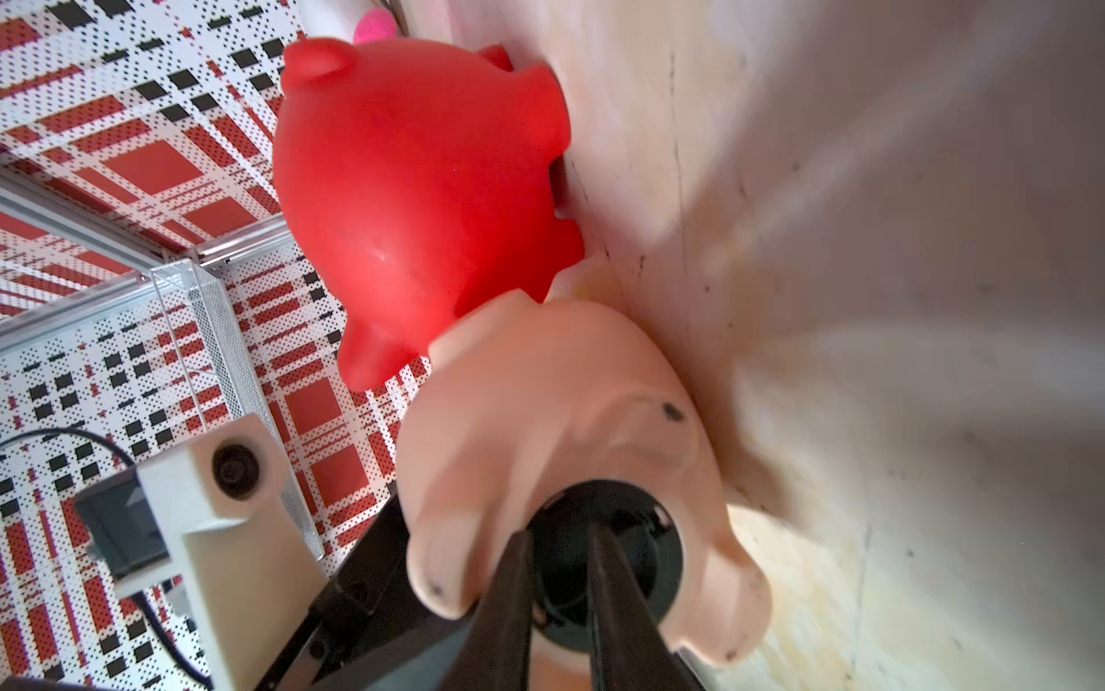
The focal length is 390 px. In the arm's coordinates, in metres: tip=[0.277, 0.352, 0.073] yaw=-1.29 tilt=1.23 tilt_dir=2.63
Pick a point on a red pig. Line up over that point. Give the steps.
Red pig: pixel (420, 137)
Spot straight below the gripper: (558, 559)
Gap right in the image ~ -0.114 m
Gap up in the image ~ 0.021 m
Image right, in the arm's axes = (cos(yaw), sin(yaw)) = (cos(-1.29), sin(-1.29)) = (0.277, -0.961)
Image up, in the arm's axes = (-sin(yaw), cos(yaw)) = (0.961, 0.277)
Move = gap right * image right + gap up * image up = -0.114 * (0.277, -0.961) + 0.021 * (0.961, 0.277) = (-0.011, 0.115) m
New position = tip + move = (0.277, 0.352) + (-0.011, 0.115) = (0.266, 0.467) m
Distance to move = sqrt((-0.011)**2 + 0.115**2) = 0.116 m
Already lined up (within 0.02 m)? 0.116 >= 0.02, so no
